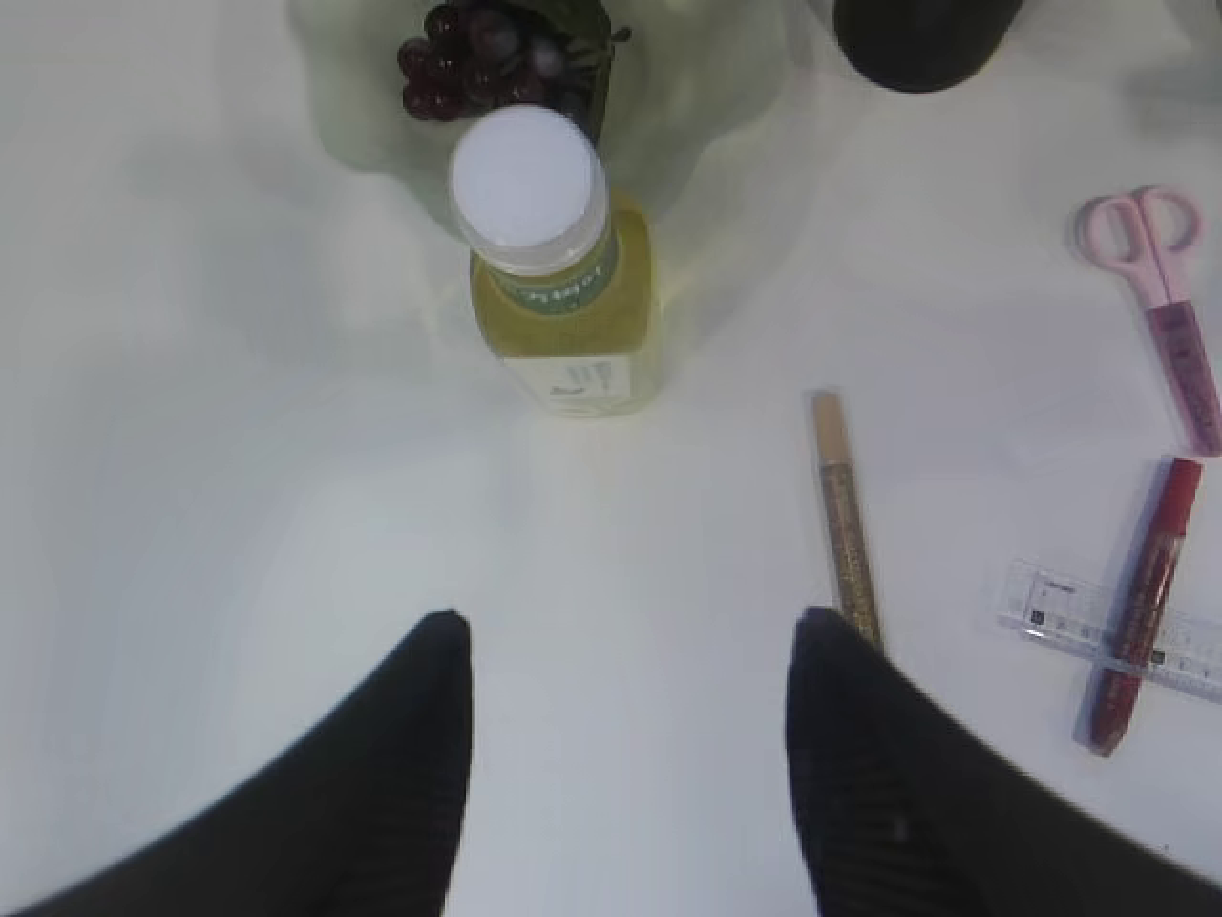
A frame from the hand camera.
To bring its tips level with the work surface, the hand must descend 0.301 m.
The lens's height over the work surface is 0.425 m.
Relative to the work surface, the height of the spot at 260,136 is 0.000 m.
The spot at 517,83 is 0.064 m above the work surface.
